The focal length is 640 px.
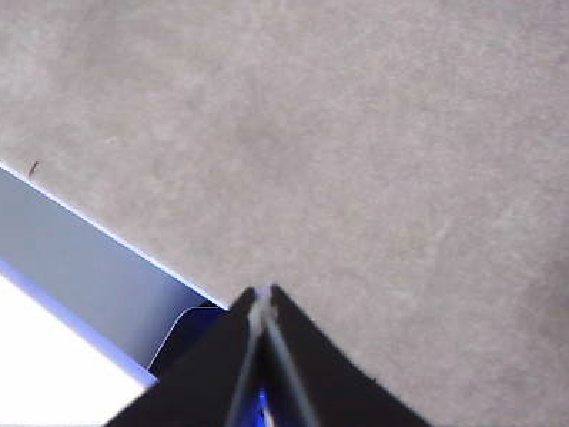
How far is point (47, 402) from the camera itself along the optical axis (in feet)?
1.086

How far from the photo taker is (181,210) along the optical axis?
0.327m

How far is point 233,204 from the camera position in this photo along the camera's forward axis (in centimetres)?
31.9

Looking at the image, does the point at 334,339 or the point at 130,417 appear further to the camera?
the point at 334,339

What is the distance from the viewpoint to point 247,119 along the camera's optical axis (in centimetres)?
32.5

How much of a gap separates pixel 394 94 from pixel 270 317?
0.690 ft

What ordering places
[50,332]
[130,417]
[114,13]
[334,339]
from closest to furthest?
[130,417] → [334,339] → [50,332] → [114,13]

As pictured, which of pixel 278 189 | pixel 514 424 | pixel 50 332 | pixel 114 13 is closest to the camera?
pixel 514 424

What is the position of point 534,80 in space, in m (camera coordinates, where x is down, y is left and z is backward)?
(-0.059, -0.110, -0.285)

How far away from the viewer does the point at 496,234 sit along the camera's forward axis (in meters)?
0.278

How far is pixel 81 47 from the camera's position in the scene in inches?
14.45

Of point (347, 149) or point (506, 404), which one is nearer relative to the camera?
point (506, 404)

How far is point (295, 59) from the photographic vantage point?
323 mm

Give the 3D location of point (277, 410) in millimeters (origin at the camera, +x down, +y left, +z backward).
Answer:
(33, 1, -108)

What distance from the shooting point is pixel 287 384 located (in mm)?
98

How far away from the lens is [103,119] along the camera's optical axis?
0.353 m

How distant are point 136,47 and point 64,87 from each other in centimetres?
4.9

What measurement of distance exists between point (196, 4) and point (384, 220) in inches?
6.31

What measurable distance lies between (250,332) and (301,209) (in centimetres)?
20.0

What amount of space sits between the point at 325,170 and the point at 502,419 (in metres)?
0.129

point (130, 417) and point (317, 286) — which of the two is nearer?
point (130, 417)

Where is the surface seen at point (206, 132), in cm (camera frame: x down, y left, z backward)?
(-4.2, 4.1, -33.1)

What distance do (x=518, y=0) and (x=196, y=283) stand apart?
20.1 cm
